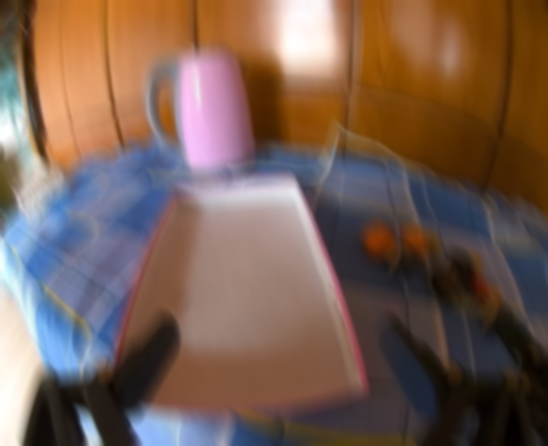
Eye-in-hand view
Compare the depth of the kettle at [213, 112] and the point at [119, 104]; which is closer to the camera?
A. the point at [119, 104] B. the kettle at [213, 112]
B
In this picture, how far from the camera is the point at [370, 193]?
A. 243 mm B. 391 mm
B
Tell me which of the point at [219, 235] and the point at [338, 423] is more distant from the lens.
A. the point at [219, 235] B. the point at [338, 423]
A
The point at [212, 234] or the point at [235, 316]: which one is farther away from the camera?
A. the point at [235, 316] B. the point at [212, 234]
B
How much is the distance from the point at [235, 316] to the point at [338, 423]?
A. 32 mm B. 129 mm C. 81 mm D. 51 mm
B
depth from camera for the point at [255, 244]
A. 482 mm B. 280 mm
B
